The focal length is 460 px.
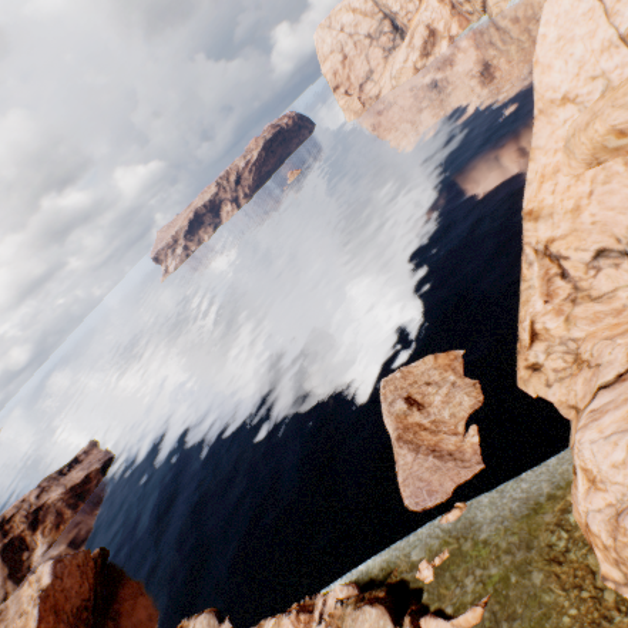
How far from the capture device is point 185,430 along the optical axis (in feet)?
237

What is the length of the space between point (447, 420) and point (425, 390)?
373 centimetres

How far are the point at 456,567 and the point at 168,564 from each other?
36.4 m

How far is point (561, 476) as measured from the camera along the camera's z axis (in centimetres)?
2541

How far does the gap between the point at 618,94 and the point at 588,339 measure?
44.1 ft

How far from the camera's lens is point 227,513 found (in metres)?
48.3

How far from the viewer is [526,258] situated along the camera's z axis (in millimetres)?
32236

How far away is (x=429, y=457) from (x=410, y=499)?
10.4 ft

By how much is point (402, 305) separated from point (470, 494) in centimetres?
2559

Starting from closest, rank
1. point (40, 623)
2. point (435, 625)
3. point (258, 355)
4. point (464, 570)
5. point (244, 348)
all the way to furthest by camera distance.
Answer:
point (435, 625) → point (464, 570) → point (40, 623) → point (258, 355) → point (244, 348)

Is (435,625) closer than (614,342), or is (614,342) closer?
(435,625)

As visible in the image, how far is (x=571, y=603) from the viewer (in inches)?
759

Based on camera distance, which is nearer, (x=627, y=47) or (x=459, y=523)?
(x=627, y=47)

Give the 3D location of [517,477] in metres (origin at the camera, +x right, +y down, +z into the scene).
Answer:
(12.82, 10.32, 27.91)

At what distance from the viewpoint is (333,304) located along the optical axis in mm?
65043

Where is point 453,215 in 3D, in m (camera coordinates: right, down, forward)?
(17.85, -12.36, 57.58)

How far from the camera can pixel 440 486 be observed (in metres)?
31.3

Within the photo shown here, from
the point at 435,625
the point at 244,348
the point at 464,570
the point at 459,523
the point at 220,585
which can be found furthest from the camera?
the point at 244,348

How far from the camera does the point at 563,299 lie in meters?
30.1

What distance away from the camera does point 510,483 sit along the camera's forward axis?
27.9m

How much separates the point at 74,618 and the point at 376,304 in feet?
160

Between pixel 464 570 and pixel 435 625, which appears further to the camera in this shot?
pixel 464 570

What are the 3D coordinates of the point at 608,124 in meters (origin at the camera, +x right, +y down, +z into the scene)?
(15.11, -9.63, 22.99)
